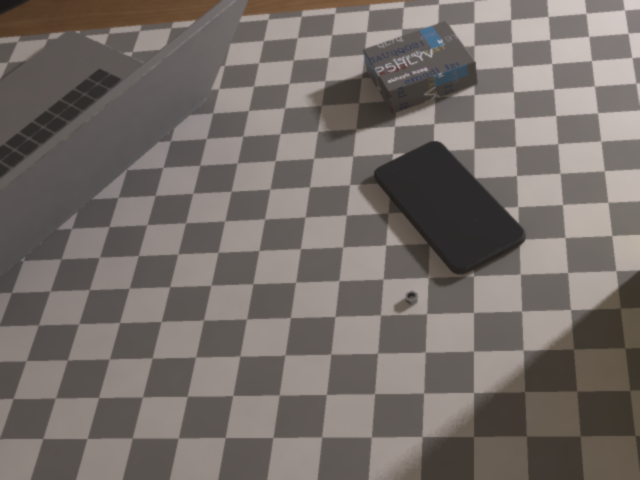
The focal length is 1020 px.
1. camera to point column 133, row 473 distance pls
~761 mm
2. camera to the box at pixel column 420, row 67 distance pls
~968 mm
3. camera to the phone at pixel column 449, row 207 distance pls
~870 mm
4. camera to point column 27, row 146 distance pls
~1019 mm
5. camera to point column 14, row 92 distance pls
~1085 mm
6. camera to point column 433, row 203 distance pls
~876 mm
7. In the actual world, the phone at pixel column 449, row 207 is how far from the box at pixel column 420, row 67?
~168 mm
